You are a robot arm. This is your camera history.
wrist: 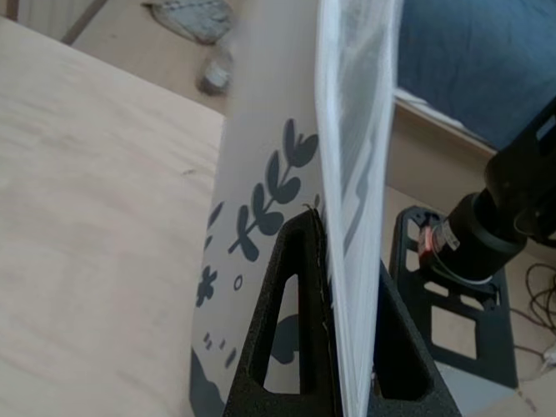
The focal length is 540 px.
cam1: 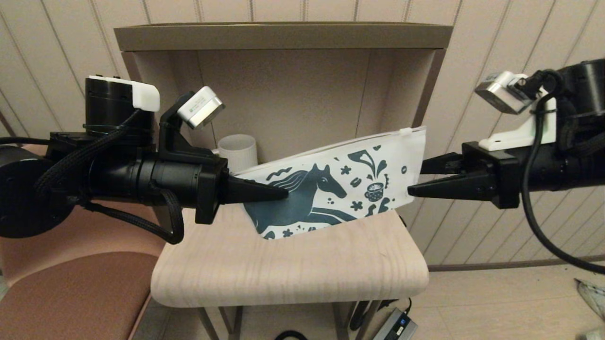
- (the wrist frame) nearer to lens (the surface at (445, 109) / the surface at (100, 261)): The surface at (100, 261).
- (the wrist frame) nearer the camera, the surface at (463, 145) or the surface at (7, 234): The surface at (7, 234).
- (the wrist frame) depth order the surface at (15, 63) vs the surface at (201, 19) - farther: The surface at (201, 19).
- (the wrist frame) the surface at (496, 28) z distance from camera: 1.30 meters.
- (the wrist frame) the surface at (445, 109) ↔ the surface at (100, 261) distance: 1.28 meters.
